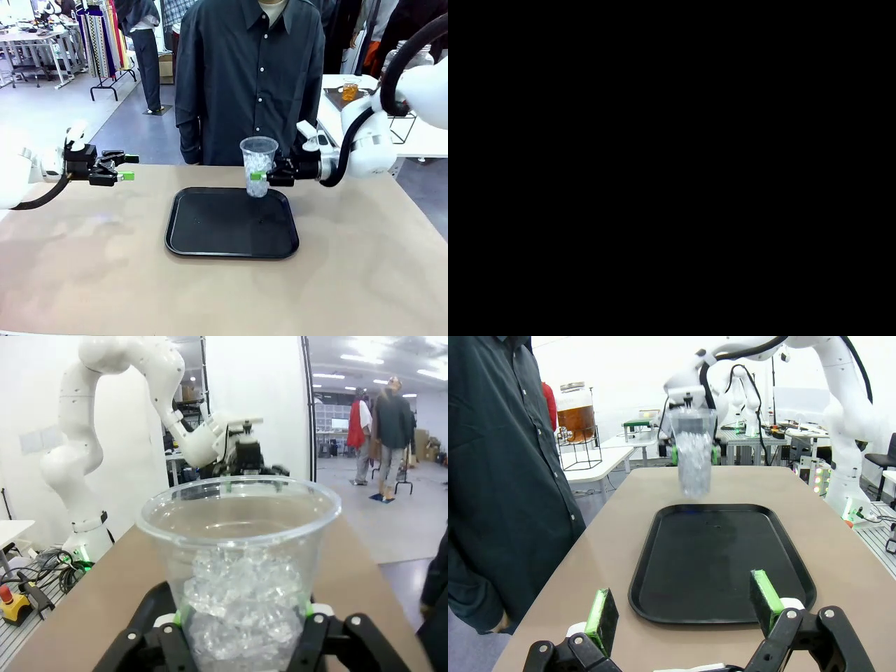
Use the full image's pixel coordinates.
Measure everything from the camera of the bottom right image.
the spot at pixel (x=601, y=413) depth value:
366.9 centimeters
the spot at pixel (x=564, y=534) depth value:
49.6 centimeters
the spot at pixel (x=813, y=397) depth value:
192.1 centimeters
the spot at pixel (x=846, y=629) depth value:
7.6 centimeters
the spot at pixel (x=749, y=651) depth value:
25.0 centimeters
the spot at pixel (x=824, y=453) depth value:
274.9 centimeters
